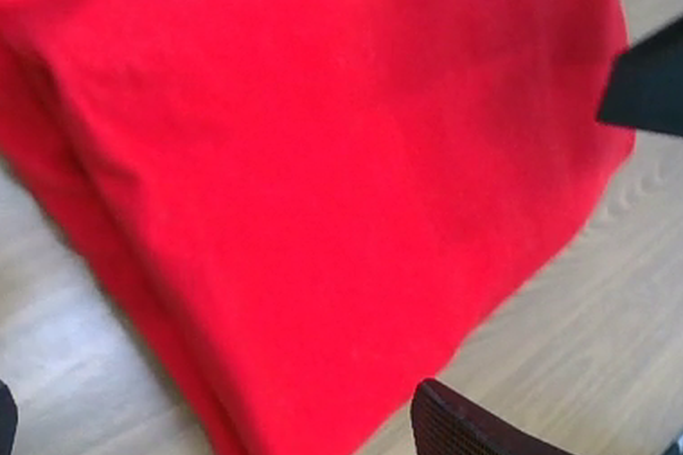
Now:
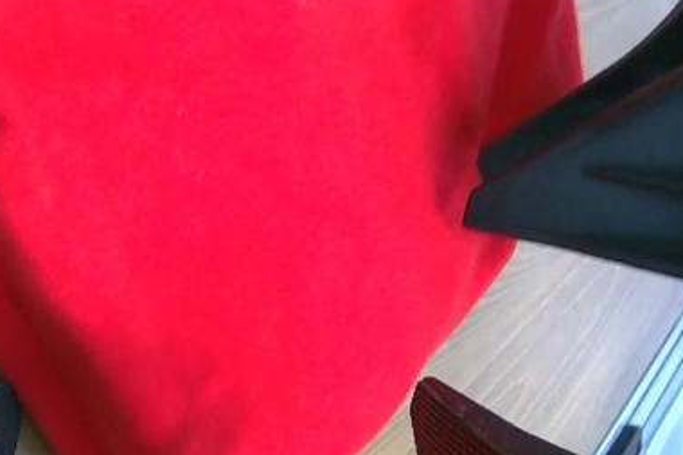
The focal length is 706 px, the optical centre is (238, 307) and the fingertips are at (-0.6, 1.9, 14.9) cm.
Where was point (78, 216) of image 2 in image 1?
[186, 232]
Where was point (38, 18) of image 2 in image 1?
[156, 110]
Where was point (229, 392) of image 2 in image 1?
[297, 349]
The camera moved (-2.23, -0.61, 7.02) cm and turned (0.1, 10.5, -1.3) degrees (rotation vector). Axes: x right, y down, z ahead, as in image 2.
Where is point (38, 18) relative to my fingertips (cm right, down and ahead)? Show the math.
In image 1: (156, 110)
Lens distortion: small
Corrected for the turn = (156, 110) rotated by (-0.1, -10.5, 1.3) degrees = (25, 100)
Parallax in y = 100 - 18 = 82 px
Pixels from centre = 100 - 307 = -207 px
Depth = (focal length × move down - pixels from centre × move ahead) / parallax = (706 × (-0.61) - (-207) × 7.02) / 82 = (-430.66 - (-1453.14)) / 82 = 1022.48 / 82 = 12.5 cm
Right of the camera = (x - centre x) × depth / focal length = (38 - 238) × 12.5 / 706 = -3.5 cm
Down from the camera = (y - centre y) × depth / focal length = (18 - 307) × 12.5 / 706 = -5.1 cm
Offset = (right, down, depth) - fingertips = (-3.5, -5.1, 12.5) - (-0.6, 1.9, 14.9) = (-2.9, -7.0, -2.4) cm
Would closing now pinch that exact spot? no
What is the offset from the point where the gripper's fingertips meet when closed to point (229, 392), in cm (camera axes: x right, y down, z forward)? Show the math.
In image 1: (297, 349)
Lens distortion: small
Corrected for the turn = (297, 349) rotated by (-0.1, -10.5, 1.3) degrees = (166, 350)
Parallax in x = 166 - 229 = -63 px
Pixels from centre = 166 - 238 = -72 px
Depth = (focal length × move right - pixels from centre × move ahead) / parallax = (706 × (-2.23) - (-72) × 7.02) / (-63) = (-1574.38 - (-505.44)) / (-63) = -1068.94 / (-63) = 17.0 cm
Right of the camera = (x - centre x) × depth / focal length = (229 - 238) × 17.0 / 706 = -0.2 cm
Down from the camera = (y - centre y) × depth / focal length = (392 - 307) × 17.0 / 706 = 2.0 cm
Offset = (right, down, depth) - fingertips = (-0.2, 2.0, 17.0) - (-0.6, 1.9, 14.9) = (0.4, 0.1, 2.1) cm
Would closing now pinch that exact spot? maybe
